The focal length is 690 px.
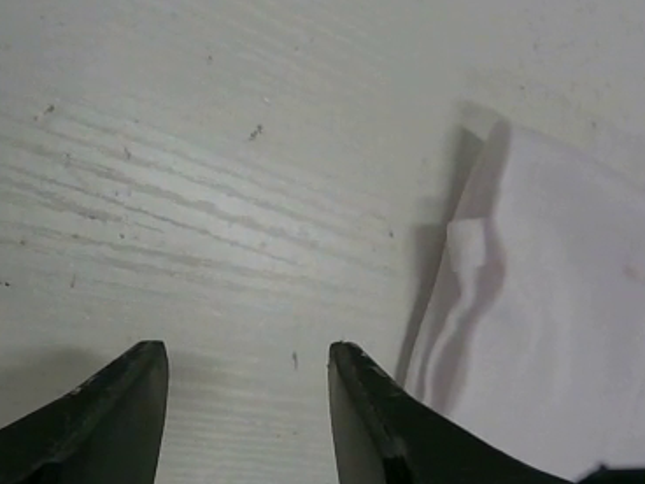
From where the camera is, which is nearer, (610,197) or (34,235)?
(34,235)

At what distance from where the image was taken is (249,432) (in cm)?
18.6

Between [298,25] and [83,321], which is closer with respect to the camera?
[83,321]

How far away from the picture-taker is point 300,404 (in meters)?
0.195

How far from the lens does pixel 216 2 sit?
7.28 inches

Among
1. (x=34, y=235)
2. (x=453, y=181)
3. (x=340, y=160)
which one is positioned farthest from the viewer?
(x=453, y=181)

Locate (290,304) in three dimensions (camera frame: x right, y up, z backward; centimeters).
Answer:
(-0.9, -1.8, -19.4)

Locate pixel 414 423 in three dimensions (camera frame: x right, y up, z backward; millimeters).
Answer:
(13, -26, -96)

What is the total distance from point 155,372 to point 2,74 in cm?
7.7

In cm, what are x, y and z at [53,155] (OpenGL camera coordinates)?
(-6.4, 2.1, -15.9)

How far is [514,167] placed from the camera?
0.224m

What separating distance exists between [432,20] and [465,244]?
0.241 ft

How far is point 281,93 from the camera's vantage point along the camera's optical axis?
7.68 inches

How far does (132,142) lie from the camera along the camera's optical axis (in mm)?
170

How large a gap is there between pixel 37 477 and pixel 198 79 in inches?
5.04

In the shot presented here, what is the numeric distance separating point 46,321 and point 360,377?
0.082 meters

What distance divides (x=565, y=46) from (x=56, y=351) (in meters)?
0.211

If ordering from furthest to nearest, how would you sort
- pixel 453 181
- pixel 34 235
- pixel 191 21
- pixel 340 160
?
pixel 453 181
pixel 340 160
pixel 191 21
pixel 34 235

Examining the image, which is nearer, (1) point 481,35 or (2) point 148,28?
(2) point 148,28

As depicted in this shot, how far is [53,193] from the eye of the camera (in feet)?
0.521

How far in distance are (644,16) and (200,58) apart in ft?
0.661

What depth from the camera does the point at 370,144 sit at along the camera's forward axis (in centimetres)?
21.2

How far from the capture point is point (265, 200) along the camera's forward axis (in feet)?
0.627
